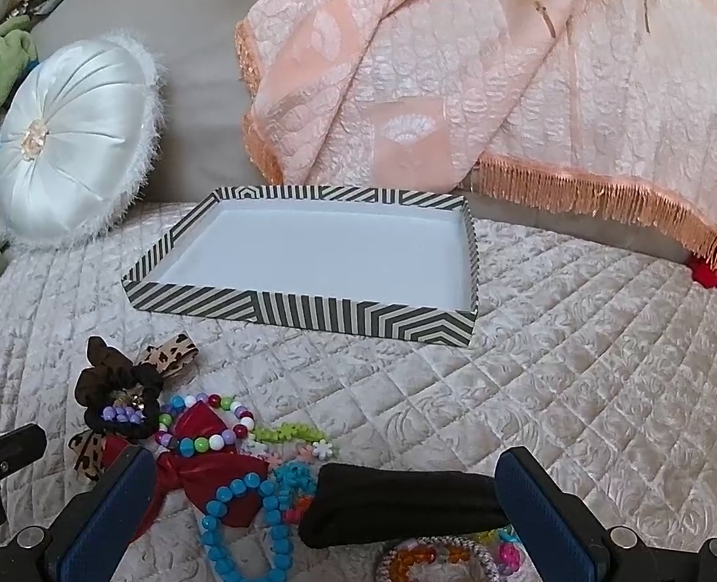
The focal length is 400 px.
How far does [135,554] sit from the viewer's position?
0.566 ft

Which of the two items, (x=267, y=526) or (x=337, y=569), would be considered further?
(x=267, y=526)

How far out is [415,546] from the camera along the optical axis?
18.1 cm

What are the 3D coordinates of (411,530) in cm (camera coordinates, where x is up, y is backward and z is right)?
(-11.3, -16.7, 2.8)

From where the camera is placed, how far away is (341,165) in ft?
1.681

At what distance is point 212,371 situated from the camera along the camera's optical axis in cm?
30.1

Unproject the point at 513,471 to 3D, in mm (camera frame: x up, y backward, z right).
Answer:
(-47, -96, 43)

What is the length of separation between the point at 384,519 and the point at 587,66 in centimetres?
50.6

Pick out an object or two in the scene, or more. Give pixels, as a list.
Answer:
- black fabric band (400, 503)
- blue bead bracelet (244, 577)
- orange bead bracelet (447, 556)

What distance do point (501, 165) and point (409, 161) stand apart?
111mm

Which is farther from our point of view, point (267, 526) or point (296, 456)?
point (296, 456)

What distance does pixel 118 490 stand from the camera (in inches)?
2.89

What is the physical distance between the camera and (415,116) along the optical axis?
455 millimetres

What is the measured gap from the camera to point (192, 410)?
9.15 inches

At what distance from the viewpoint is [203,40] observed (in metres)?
0.506

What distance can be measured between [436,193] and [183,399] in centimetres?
37.6

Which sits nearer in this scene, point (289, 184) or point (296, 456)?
point (296, 456)

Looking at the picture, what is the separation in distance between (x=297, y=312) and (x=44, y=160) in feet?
1.652
